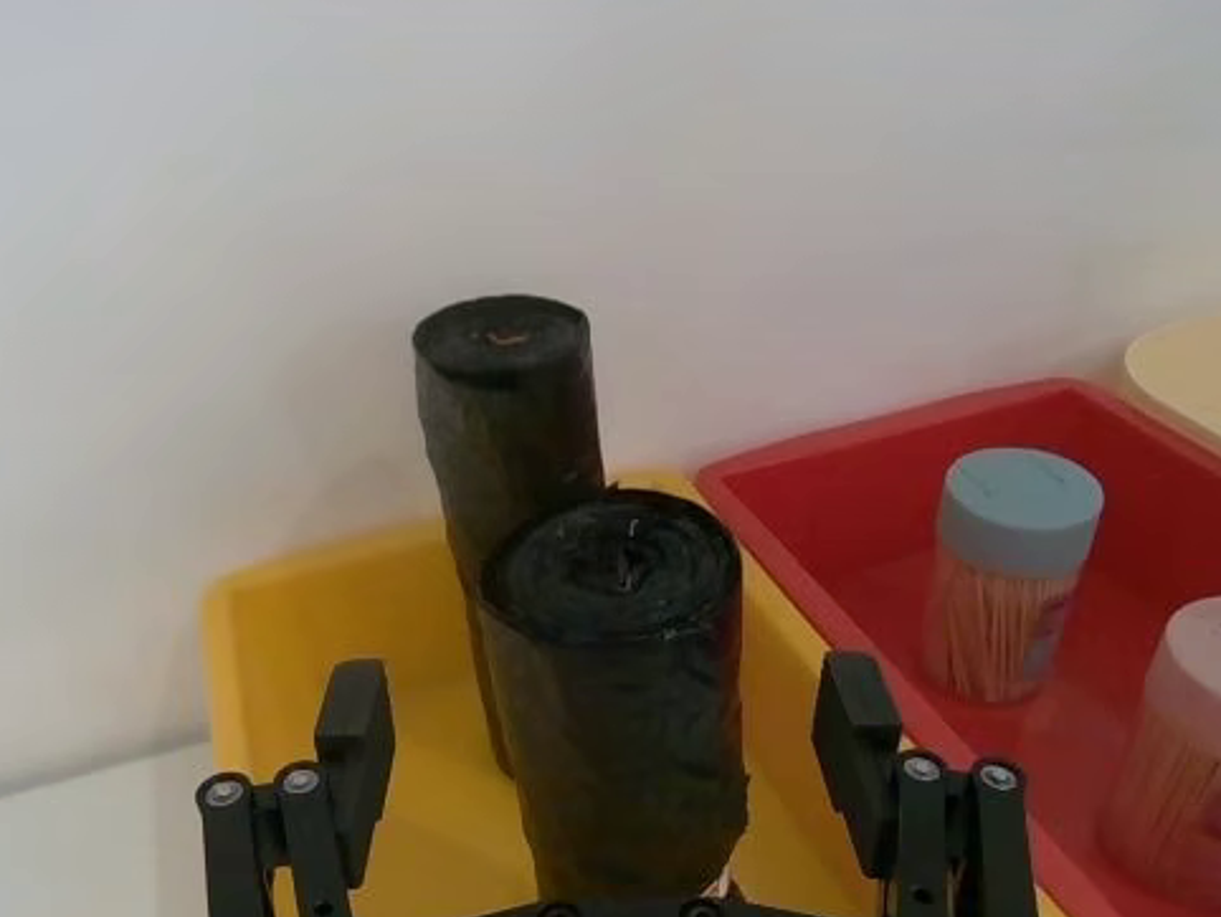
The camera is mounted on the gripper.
How long is it, the blue-grey-lidded jar? I need it in centimeters. No need to be exact.
Answer: approximately 9 centimetres
Would the blue-grey-lidded jar make it through a 10 centimetres-wide passage?
Answer: yes
